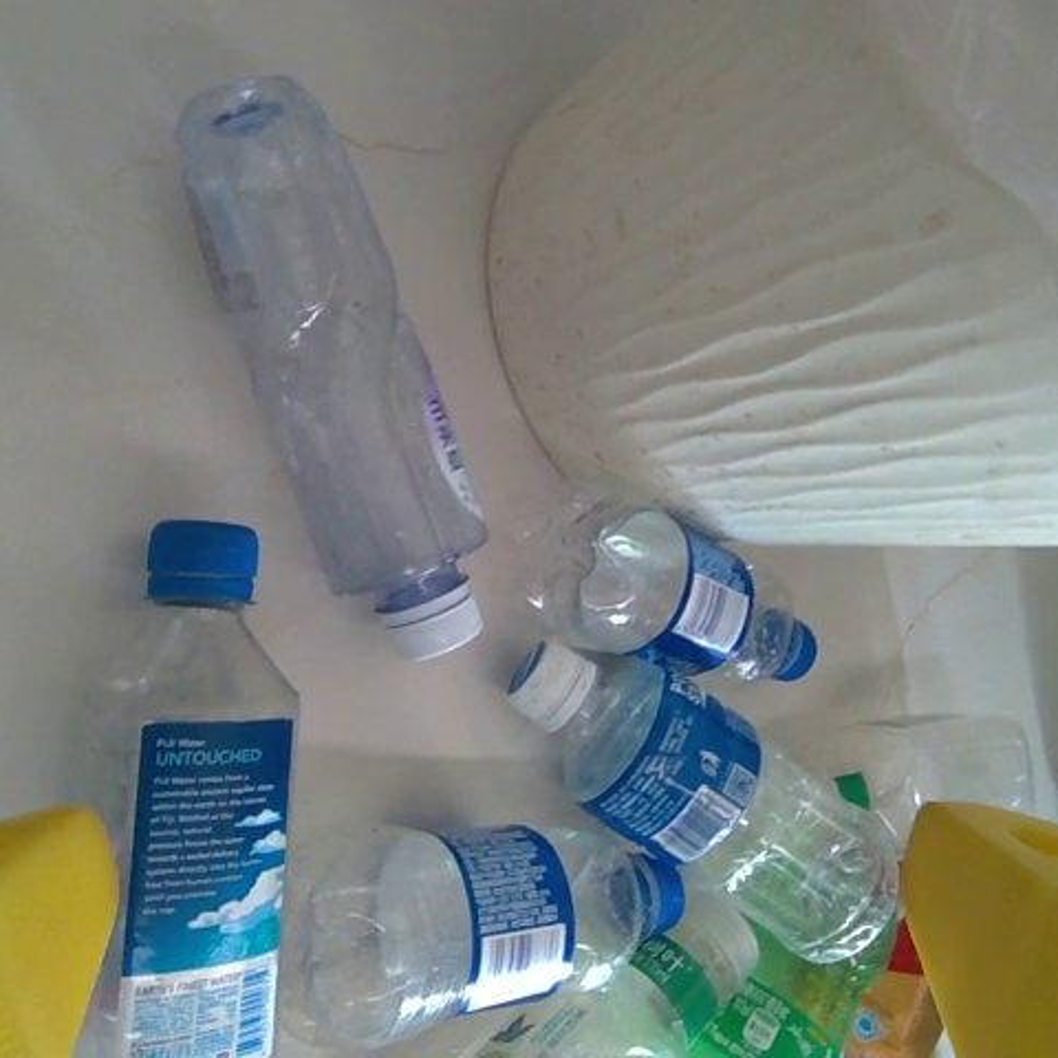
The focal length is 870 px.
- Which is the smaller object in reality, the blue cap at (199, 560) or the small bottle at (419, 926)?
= blue cap
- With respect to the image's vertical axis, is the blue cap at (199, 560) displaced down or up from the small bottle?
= up
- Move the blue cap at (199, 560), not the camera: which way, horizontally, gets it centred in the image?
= right
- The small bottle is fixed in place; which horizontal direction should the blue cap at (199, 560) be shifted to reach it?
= right
